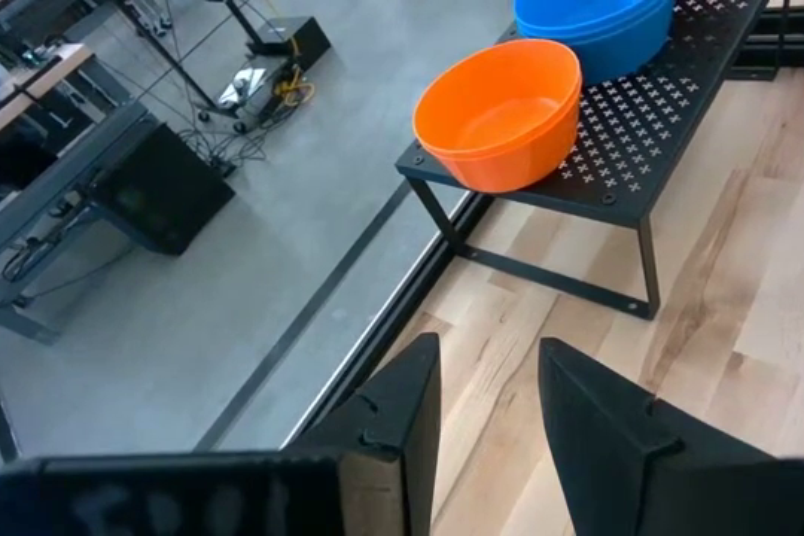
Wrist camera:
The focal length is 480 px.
[request] 200mm: is the orange bowl @ (496, 110) wider than that? (yes/no)
[reply] No.
[request] what depth is the orange bowl @ (496, 110) at
[reply] Approx. 380mm.
[request] How far does the blue bowl @ (615, 51) lie from the point of view of this shot?
[reply] Approx. 345mm.
[request] Distance of the orange bowl @ (496, 110) relative to the blue bowl @ (615, 51)?
[reply] Approx. 95mm.
